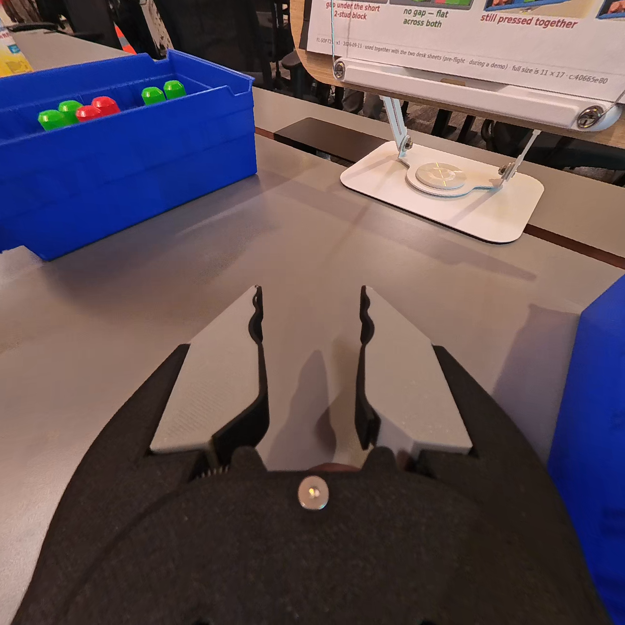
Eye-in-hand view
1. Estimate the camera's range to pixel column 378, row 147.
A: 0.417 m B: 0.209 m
A
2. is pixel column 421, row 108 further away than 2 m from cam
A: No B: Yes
B
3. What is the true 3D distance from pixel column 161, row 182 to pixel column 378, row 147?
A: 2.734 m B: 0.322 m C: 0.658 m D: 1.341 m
B
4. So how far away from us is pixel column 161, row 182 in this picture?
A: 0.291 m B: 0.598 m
A
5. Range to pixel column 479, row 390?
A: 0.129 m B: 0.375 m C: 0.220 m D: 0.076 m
D
